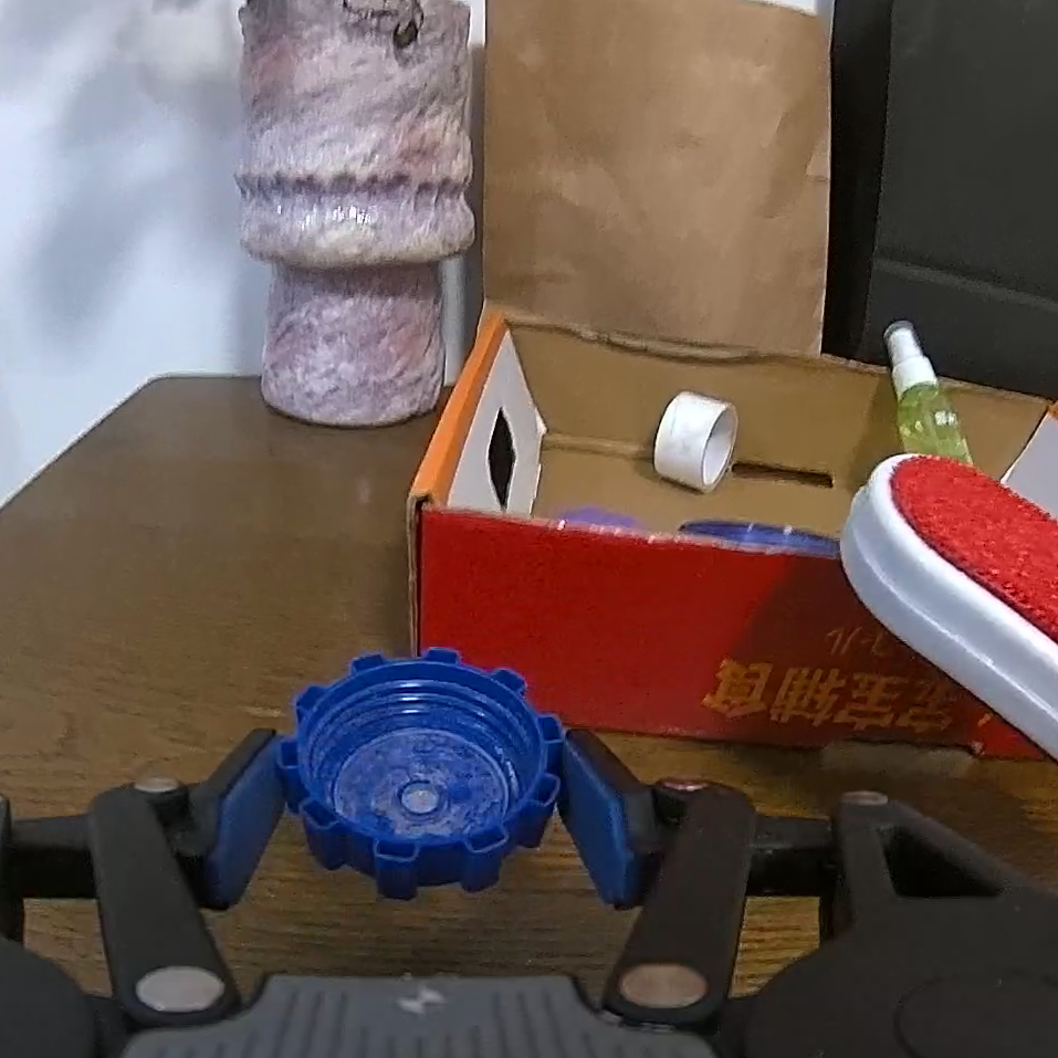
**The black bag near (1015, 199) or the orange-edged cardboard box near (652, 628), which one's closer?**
The orange-edged cardboard box.

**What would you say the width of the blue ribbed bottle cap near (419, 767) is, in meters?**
0.048 m.

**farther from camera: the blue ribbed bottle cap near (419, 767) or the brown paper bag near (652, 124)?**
The brown paper bag.

